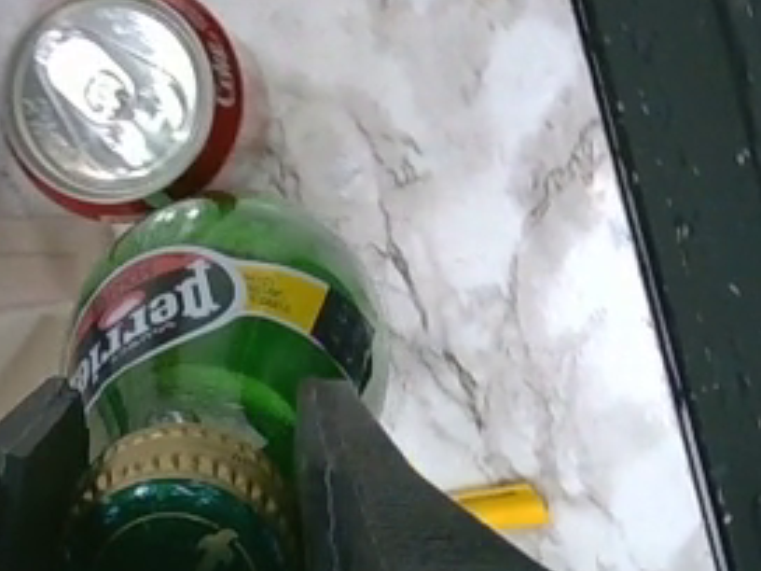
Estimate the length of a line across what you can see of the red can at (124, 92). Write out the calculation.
Physical size: about 6.2 cm
Opposite edges: (7, 134), (233, 53)
Size in pixels = sqrt((233 - 7)^2 + (134 - 53)^2) = 240 px
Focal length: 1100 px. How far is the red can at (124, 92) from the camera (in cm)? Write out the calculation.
Distance = focal length * physical size / size in pixels = 1100 * 6.2 / 240 = 28.4 cm
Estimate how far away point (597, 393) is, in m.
0.38
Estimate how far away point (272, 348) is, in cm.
16.3
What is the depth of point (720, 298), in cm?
37.5
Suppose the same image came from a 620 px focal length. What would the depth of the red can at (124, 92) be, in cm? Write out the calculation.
Distance = focal length * physical size / size in pixels = 620 * 6.2 / 240 = 16.0 cm
